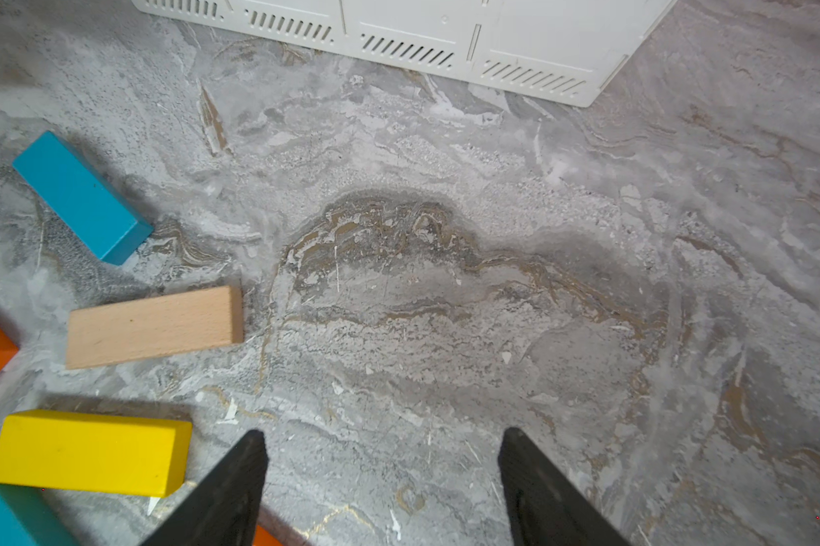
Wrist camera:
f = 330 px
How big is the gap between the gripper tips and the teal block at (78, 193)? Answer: 23.3cm.
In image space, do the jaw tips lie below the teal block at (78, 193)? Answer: Yes.
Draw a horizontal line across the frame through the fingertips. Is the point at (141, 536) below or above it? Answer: Below.
